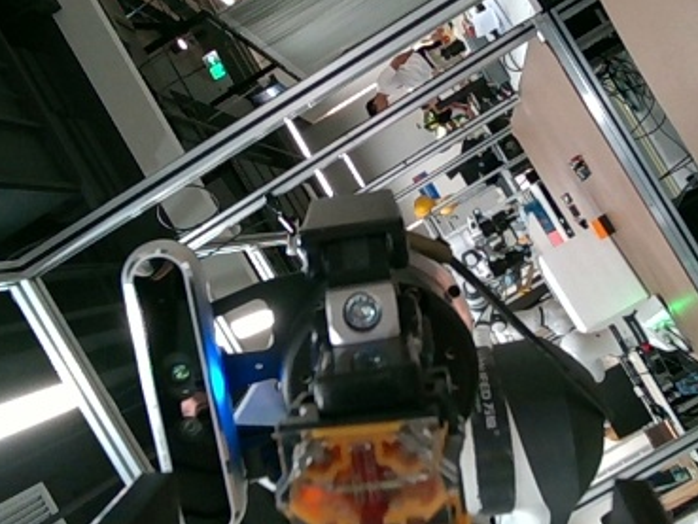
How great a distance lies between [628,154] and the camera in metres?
1.841

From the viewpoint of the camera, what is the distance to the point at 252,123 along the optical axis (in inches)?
53.04

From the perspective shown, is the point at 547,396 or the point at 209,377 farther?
the point at 547,396

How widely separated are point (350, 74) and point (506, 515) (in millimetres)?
1036

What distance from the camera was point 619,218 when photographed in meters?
2.399

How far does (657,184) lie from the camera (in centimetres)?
185.0

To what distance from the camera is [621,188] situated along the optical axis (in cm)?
206.5

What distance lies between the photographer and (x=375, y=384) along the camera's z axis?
0.267 m

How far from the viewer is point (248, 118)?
1.353 metres

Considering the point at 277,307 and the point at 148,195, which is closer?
the point at 277,307

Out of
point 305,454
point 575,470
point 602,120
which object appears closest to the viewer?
point 305,454

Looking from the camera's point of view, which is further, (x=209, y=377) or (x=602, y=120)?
(x=602, y=120)

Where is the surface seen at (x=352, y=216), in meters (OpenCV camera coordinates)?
(0.002, -0.018, 0.289)

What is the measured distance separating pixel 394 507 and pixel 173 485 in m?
0.120

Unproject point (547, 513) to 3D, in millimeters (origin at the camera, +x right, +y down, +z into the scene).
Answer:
(105, 133, 383)

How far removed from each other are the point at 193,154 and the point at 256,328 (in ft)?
3.576

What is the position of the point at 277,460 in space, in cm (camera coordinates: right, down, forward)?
(-2.9, 8.4, 32.1)

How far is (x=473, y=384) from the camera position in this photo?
0.335 metres

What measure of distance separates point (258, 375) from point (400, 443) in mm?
85

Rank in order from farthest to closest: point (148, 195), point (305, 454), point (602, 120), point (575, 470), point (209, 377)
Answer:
point (602, 120)
point (148, 195)
point (575, 470)
point (209, 377)
point (305, 454)

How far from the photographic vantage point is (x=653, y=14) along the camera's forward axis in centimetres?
101.8

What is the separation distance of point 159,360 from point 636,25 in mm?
1058

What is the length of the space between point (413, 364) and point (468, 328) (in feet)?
0.238
